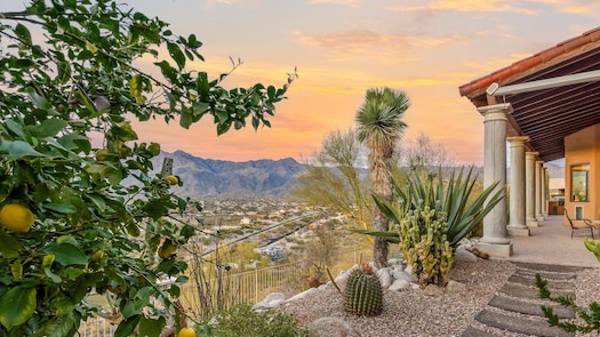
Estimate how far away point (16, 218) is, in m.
0.540
